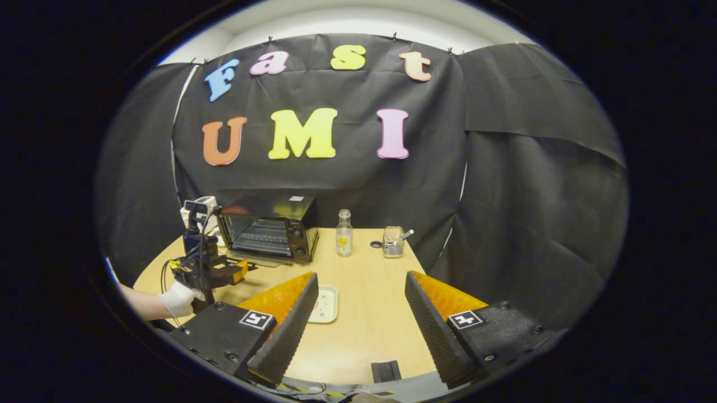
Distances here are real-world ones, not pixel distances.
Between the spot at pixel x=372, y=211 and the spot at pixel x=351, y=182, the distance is eight inches.
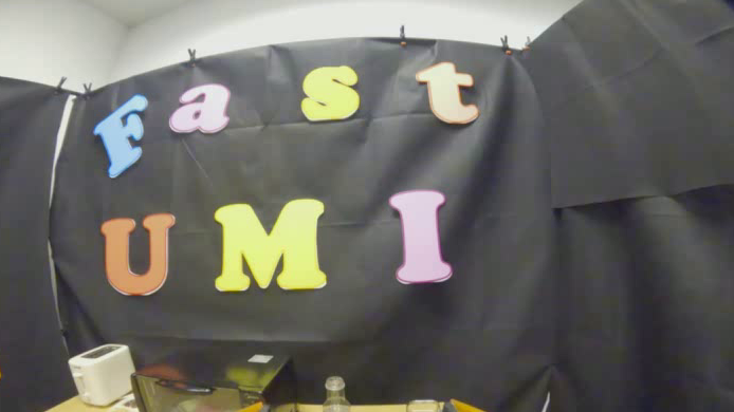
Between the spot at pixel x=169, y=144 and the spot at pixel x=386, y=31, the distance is thirty-nine inches.
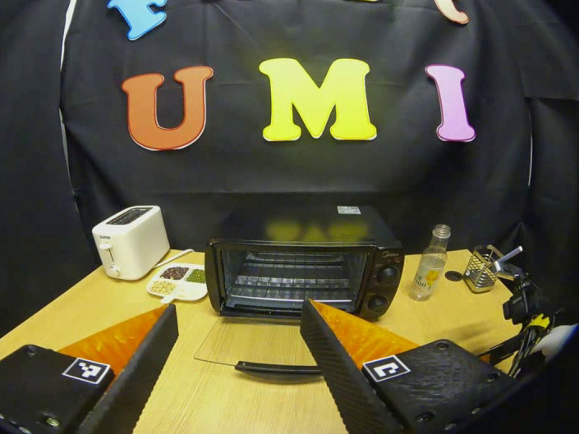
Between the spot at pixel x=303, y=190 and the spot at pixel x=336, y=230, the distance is thirteen inches.
